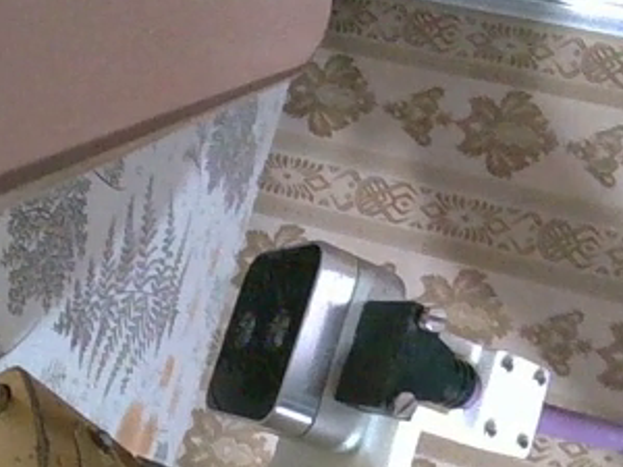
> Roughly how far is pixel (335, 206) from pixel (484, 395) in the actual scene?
I'd say 45.8 cm.
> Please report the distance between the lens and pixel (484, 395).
The depth is 16.9 cm.
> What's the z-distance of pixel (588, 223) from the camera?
Around 61.0 cm.
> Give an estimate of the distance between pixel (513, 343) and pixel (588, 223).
The distance is about 10.4 cm.
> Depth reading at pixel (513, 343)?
I'd estimate 59.0 cm.
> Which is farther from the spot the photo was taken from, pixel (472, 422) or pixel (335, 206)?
pixel (335, 206)
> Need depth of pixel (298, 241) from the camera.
It's about 61.8 cm away.
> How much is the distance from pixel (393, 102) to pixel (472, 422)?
That's roughly 49.5 cm.
